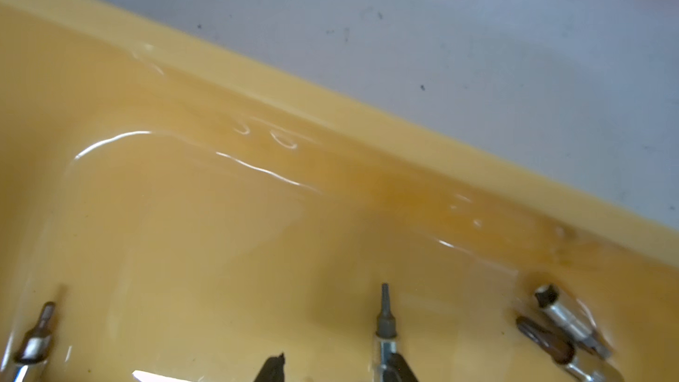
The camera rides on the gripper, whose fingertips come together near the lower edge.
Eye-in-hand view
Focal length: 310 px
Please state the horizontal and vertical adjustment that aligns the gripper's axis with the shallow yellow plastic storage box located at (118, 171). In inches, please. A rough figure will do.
Move 3 in left and 2 in up.

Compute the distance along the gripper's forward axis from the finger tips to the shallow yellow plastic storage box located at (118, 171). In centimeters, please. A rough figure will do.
Around 4 cm to go.

